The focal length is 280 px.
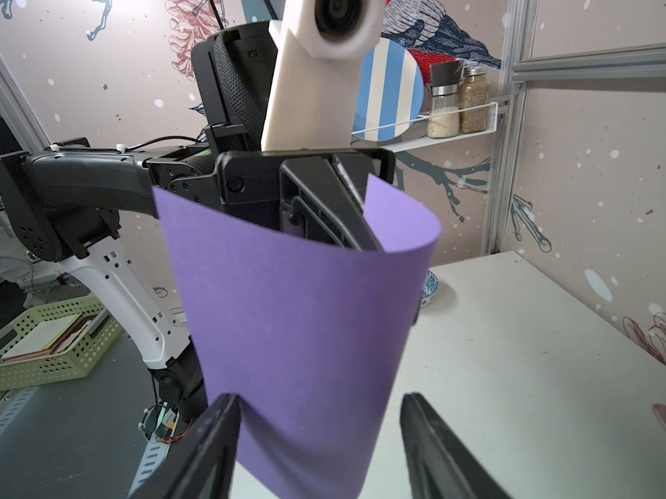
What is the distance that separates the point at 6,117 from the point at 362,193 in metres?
0.777

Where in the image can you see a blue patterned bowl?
[430, 285]

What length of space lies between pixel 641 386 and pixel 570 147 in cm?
40.7

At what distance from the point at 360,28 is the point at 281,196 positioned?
0.238 feet

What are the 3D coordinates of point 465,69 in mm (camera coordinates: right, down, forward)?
(264, -337, 574)

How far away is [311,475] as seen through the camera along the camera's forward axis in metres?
0.096

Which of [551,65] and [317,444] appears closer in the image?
[317,444]

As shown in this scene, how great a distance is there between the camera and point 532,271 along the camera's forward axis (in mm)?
709

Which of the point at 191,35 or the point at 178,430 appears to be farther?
the point at 191,35

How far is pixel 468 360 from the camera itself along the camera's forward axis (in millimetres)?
534

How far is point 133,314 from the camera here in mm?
389

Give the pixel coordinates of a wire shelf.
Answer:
(493, 114)

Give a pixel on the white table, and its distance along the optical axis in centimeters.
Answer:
(522, 345), 54.4 centimeters

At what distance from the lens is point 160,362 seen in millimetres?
413

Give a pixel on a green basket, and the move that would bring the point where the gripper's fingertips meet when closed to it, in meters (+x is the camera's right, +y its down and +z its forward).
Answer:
[33,345], offset (-0.760, 0.178, 0.578)

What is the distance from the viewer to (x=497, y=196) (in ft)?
2.475

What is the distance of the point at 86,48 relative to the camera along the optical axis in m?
0.502

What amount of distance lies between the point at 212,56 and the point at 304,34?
0.365 feet

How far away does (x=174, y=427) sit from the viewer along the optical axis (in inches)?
18.46

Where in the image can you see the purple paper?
(297,310)

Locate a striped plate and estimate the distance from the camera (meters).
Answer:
(389,95), 0.598 meters

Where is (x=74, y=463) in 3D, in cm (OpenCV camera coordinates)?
(-44.6, 34.3, 46.1)

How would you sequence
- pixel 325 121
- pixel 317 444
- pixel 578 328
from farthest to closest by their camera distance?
1. pixel 578 328
2. pixel 325 121
3. pixel 317 444
